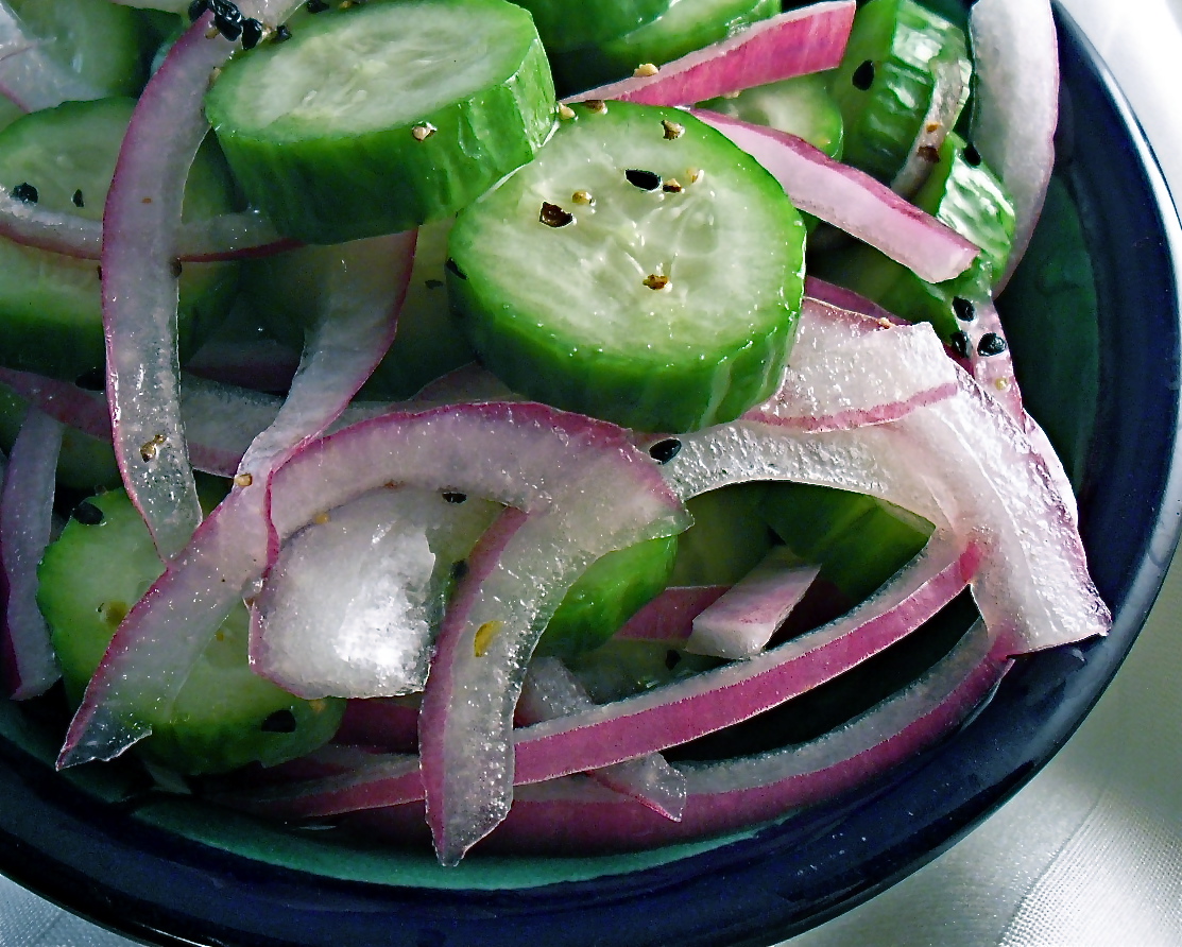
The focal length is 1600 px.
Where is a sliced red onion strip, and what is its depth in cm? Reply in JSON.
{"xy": [682, 700], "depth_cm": 16.8}
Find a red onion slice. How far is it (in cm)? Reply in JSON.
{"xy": [154, 288], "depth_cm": 16.3}
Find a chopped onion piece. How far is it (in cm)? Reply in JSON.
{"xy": [851, 200], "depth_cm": 17.9}
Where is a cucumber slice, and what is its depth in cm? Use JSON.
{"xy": [633, 272], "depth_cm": 16.0}
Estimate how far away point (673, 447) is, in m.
0.164
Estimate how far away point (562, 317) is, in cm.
15.3
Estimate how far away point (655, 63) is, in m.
0.181
